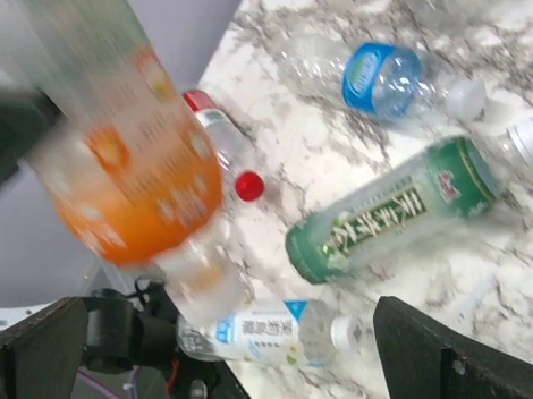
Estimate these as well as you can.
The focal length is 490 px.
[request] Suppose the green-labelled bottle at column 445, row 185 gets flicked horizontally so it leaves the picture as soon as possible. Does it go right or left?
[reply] right
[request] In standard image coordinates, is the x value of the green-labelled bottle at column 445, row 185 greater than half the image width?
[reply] yes
